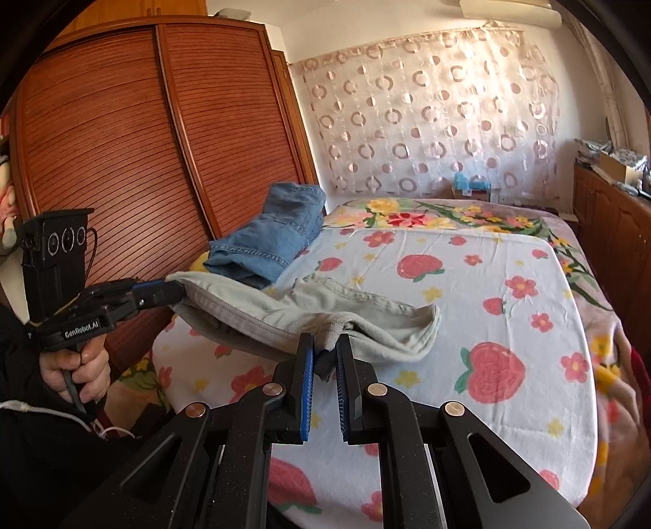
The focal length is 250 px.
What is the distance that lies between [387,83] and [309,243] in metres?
1.879

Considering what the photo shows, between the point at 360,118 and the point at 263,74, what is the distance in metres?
1.070

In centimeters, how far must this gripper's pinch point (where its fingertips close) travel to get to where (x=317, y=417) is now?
12.9

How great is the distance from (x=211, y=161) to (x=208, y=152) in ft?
0.139

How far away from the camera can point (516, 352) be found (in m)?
0.207

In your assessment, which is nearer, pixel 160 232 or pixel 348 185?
pixel 160 232

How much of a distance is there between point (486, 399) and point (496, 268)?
8.42 inches

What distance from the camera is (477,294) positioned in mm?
292

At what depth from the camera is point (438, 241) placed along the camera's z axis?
42.1cm

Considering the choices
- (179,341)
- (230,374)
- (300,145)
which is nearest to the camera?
(230,374)

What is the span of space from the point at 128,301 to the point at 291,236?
338 mm

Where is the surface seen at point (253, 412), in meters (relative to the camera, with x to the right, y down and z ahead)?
(-0.020, 0.038, 0.068)

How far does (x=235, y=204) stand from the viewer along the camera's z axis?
106.6 centimetres

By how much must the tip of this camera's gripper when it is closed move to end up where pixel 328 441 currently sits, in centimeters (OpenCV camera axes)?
(0.4, 10.1, 6.9)

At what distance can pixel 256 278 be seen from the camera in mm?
451

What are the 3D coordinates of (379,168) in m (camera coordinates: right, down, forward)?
(0.493, -0.977, 2.076)

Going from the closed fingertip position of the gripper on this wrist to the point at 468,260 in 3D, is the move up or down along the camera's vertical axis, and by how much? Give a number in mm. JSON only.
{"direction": "up", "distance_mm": 69}

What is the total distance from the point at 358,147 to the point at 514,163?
1.321 metres

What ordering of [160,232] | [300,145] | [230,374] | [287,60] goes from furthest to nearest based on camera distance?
1. [287,60]
2. [300,145]
3. [160,232]
4. [230,374]

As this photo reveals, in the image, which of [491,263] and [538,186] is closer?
[491,263]

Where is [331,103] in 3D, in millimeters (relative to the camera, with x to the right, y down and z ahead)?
(77, -1539, 1888)

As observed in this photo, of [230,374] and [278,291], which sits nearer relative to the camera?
[230,374]

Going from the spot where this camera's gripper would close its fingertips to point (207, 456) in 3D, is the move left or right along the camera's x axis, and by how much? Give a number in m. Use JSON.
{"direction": "left", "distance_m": 0.035}

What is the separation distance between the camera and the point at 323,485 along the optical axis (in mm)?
163

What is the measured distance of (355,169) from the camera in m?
2.190

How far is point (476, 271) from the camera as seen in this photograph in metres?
0.327

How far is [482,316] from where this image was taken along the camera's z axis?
261mm
